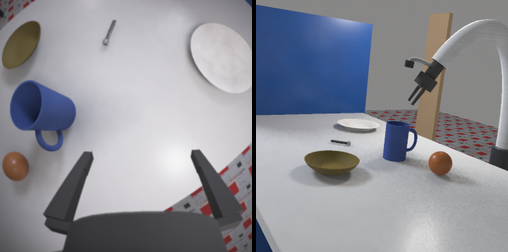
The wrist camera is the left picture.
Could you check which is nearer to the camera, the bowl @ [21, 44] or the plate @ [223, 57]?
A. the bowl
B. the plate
B
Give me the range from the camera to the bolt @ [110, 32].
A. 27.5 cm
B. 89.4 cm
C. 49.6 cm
A
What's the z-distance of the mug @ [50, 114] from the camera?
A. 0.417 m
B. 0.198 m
B
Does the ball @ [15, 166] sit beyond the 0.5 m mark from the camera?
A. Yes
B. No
B
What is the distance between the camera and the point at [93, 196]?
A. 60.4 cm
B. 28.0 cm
B
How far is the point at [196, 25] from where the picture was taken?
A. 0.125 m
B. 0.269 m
B
